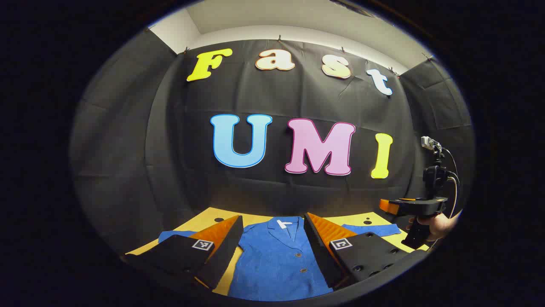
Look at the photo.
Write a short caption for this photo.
Gripper over a garment, lettered backdrop behind

how much behind the blue buttoned garment at (277, 259) is the yellow table at (204, 219)
[cm]
23.6cm.

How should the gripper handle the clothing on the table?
Grasp an edge gently, avoid snagging

distance from camera to the spot at (273, 105) in cm?
59.2cm.

what is distance between the blue buttoned garment at (277, 259) and the yellow table at (204, 219)
[cm]
42.2cm.

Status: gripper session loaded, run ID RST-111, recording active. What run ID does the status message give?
RST-111

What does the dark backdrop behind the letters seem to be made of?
It seems to be made of black fabric.

In this picture, how far from the camera is the spot at (273, 92) in cm?
58.1cm.

